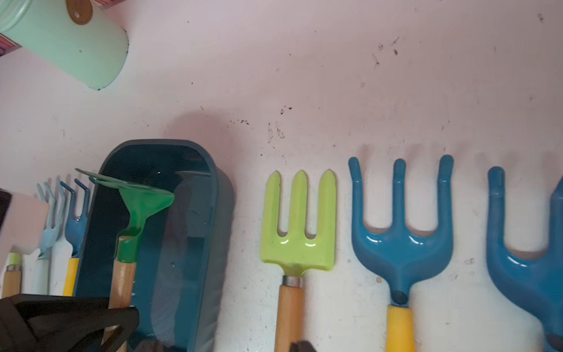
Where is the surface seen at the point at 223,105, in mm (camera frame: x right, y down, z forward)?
(-73, -81, 345)

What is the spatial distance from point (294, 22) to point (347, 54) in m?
0.08

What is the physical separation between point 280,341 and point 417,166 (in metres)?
0.18

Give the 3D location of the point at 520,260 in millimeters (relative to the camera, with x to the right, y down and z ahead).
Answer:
(166, 57, 229)

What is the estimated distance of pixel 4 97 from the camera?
1.703 feet

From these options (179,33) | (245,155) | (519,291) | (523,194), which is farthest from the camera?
(179,33)

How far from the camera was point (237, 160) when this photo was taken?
0.32 m

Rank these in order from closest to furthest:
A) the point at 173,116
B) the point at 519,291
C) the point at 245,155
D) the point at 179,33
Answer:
1. the point at 519,291
2. the point at 245,155
3. the point at 173,116
4. the point at 179,33

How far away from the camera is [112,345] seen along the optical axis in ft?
0.63

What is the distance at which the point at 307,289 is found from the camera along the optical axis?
267 mm

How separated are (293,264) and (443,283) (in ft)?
0.39

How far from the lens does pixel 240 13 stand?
372 millimetres

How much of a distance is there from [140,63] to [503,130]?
0.43 metres

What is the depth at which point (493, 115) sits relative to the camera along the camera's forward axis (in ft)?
0.86

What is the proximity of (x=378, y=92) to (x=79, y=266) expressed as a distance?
36.1cm

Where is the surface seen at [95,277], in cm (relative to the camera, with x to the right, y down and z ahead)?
(-22.0, 11.1, 29.4)

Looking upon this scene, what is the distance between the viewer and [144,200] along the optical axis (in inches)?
8.79

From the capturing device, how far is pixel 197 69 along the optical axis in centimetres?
37.1

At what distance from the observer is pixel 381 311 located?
0.25 meters

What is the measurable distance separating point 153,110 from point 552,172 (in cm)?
40.5

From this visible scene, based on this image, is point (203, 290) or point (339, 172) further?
point (339, 172)

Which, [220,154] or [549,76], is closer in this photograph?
[549,76]

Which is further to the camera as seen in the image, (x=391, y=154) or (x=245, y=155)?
(x=245, y=155)
